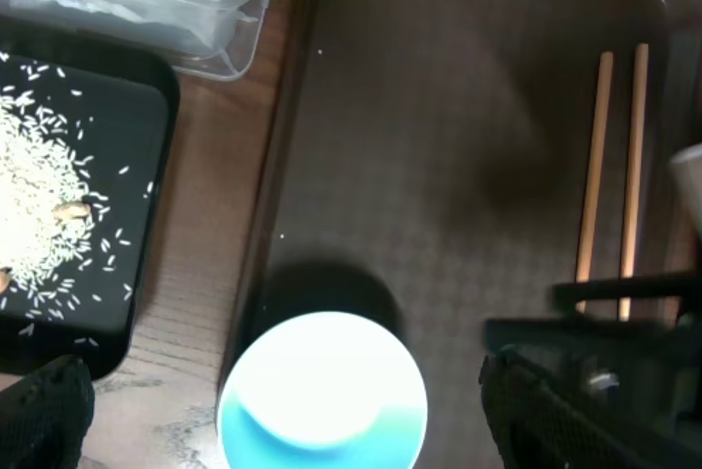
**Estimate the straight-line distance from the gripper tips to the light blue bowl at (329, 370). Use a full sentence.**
Distance from the claw tips to the light blue bowl at (329, 370) is estimated at 21.2 cm.

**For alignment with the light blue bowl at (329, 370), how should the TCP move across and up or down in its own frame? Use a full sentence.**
The in-plane displacement from the gripper axis to the light blue bowl at (329, 370) amounts to 2.9 cm to the right and 14.7 cm down.

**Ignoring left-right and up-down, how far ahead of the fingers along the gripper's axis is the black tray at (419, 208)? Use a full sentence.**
The along-axis distance from the fingertips to the black tray at (419, 208) works out to 21.6 cm.

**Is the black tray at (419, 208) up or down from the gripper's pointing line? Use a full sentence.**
In the end effector's frame, the vertical direction toward the black tray at (419, 208) is down.

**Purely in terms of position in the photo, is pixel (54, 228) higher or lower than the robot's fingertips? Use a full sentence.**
Pixel (54, 228) is higher in the photo.

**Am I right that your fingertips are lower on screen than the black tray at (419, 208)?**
Yes.

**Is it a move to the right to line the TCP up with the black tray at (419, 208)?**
yes

